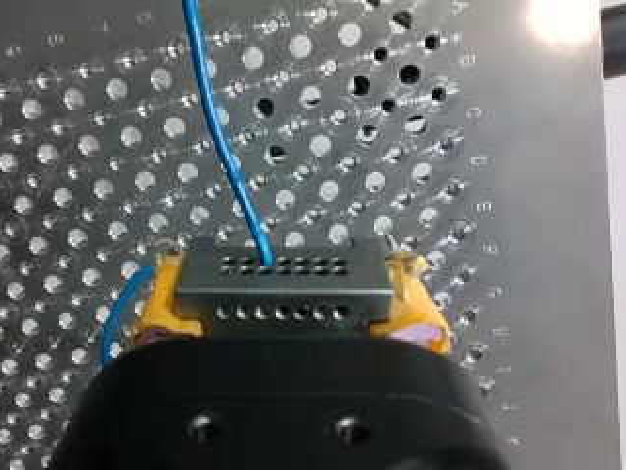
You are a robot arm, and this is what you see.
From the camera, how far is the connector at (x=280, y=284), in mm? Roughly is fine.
~117 millimeters.
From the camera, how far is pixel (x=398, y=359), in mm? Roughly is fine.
~86 millimeters.
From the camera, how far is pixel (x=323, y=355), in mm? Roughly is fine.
~86 millimeters.
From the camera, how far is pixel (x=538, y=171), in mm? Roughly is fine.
~251 millimeters.
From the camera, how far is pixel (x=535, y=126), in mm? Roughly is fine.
~245 millimeters.
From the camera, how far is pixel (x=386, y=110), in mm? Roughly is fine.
~246 millimeters.
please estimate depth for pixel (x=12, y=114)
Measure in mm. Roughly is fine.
~253 millimeters.
